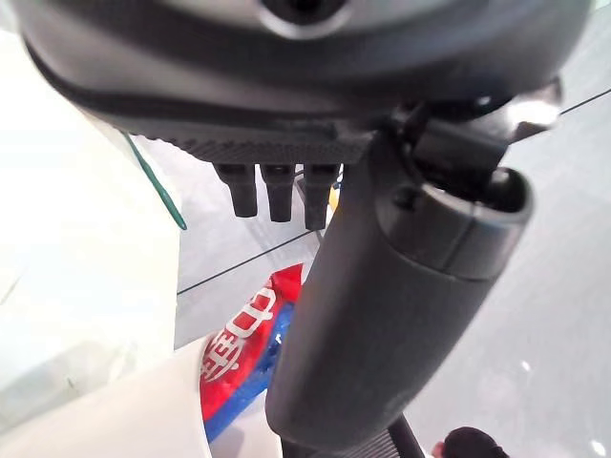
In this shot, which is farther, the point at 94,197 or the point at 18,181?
the point at 94,197

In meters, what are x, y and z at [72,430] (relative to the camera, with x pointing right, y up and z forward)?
(-0.075, -0.061, 0.090)

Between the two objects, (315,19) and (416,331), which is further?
(416,331)

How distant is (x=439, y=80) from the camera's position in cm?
4.6

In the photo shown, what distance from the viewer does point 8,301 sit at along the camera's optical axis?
190 millimetres

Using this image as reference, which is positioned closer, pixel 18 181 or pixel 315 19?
pixel 315 19

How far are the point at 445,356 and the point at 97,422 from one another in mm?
105

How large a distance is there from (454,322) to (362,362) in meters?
0.023

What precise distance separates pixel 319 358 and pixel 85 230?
34.6cm

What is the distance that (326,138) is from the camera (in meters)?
0.061

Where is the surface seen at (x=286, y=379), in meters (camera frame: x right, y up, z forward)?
(-0.006, -0.042, 0.085)

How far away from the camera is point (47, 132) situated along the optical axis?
1.083ft

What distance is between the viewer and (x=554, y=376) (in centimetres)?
81.8

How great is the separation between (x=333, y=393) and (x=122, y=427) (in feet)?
0.215

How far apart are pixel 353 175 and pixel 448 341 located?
4.2cm

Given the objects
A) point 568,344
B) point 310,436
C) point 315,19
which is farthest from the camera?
point 568,344

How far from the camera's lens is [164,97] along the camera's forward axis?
0.051 metres

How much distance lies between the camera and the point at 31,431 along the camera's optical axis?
0.325 ft

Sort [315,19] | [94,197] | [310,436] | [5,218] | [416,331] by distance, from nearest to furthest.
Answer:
[315,19]
[416,331]
[310,436]
[5,218]
[94,197]

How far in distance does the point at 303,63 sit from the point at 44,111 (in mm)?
441

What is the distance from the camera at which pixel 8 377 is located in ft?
0.558

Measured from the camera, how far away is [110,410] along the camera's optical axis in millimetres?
92

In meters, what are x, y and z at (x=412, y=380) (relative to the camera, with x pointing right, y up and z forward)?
(0.025, -0.034, 0.070)
